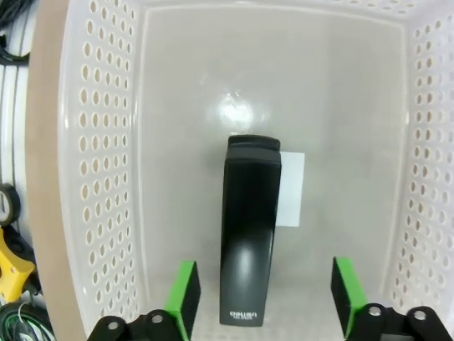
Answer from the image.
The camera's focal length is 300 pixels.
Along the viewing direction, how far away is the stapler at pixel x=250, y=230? 0.154 m
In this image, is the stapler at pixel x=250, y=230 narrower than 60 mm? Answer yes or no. yes
